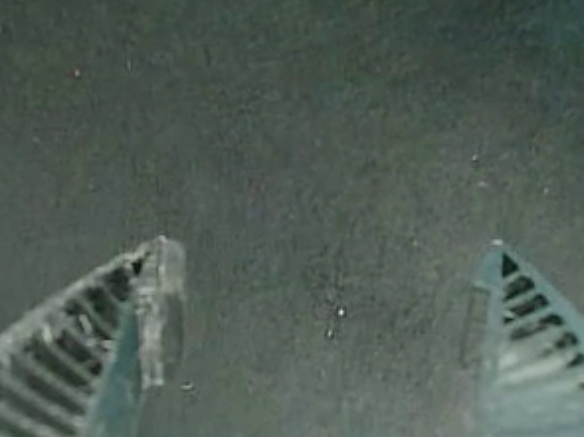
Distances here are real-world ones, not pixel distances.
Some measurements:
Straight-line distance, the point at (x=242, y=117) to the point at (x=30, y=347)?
17.7 cm
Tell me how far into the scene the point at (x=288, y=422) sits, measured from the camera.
29.0 cm
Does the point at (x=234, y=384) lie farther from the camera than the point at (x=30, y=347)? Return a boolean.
True
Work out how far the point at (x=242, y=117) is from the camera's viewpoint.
27.8 cm
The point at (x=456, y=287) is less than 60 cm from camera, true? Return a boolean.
True
